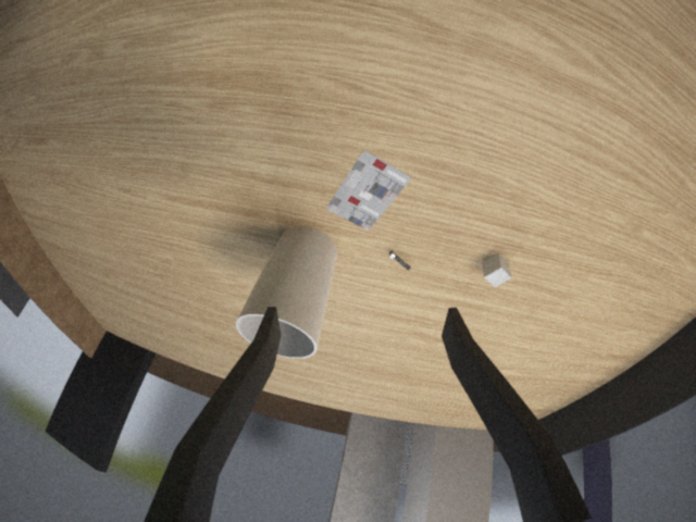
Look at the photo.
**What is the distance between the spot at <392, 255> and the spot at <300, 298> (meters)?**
0.12 metres.

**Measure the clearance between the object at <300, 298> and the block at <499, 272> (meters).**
0.18 metres.

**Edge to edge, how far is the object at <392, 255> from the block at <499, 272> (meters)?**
0.09 metres.

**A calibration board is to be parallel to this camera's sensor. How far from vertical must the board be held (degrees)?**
42 deg.

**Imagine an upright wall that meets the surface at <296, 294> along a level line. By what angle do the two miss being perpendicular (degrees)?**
87 deg.

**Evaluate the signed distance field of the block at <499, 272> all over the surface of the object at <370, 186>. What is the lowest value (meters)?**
0.14 metres.

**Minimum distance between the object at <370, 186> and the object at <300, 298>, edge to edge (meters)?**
0.03 metres.

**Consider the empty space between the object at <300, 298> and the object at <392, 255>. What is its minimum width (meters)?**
0.06 metres.

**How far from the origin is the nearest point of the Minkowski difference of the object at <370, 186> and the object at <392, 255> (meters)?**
0.04 metres.

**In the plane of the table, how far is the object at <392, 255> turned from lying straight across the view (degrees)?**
42 deg.

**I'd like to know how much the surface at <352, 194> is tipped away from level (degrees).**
0 deg.

